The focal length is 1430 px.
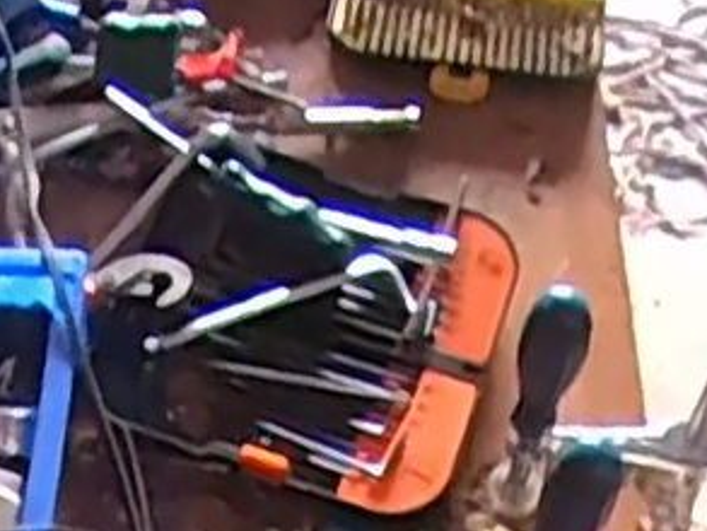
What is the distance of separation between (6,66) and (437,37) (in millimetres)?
295

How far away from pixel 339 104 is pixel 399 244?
0.126 metres

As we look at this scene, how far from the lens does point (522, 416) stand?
0.735 m

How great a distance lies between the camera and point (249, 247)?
2.882 ft

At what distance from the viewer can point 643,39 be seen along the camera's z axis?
2115 mm

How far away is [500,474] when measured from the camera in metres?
0.816

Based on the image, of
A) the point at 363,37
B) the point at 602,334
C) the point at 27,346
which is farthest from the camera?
the point at 363,37

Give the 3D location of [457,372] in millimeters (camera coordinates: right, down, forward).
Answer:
(60, 61, 832)

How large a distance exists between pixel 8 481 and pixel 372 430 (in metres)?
0.213

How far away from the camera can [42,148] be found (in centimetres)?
91.6

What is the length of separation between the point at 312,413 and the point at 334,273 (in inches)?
3.75

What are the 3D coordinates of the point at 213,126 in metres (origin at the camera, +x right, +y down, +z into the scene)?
(-0.089, -0.088, 0.906)

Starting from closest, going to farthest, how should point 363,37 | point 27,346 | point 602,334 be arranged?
point 27,346 < point 602,334 < point 363,37

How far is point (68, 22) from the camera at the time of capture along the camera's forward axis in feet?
3.154

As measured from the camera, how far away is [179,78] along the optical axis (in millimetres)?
944

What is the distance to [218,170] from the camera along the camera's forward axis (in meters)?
0.886

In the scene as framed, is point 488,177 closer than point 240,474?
No

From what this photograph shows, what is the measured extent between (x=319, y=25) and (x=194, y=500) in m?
0.369

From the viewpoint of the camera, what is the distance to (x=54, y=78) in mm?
919

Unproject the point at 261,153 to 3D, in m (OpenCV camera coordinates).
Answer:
(-0.058, -0.071, 0.897)

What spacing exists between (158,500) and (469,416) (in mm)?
180

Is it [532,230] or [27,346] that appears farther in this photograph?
[532,230]

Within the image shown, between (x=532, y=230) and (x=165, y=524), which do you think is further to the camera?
(x=532, y=230)
